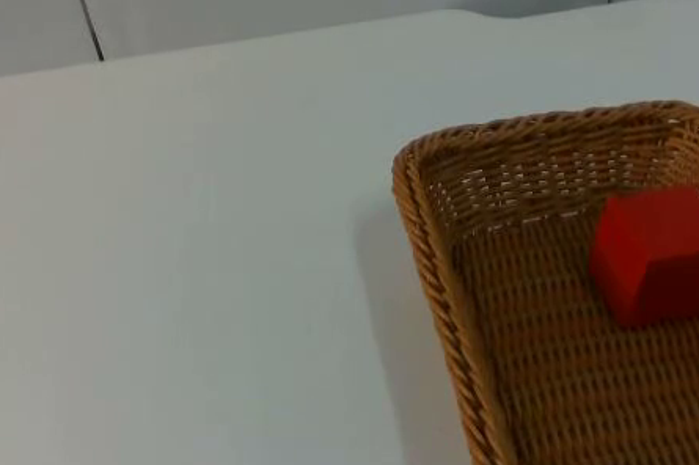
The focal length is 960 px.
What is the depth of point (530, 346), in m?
0.503
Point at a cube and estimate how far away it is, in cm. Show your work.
Pixel: (660, 255)
Opposite edges: (650, 189), (675, 320)
Size in pixels = √((675 − 650)² + (320 − 189)²) = 133 px
Actual size ≈ 6.9 cm
Distance = focal length × actual size ÷ size in pixels = 960 × 6.9 ÷ 133 = 49.8 cm
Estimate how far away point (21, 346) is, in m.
0.538
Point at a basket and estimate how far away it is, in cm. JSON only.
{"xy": [445, 302], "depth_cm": 45.7}
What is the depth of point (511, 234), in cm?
56.0
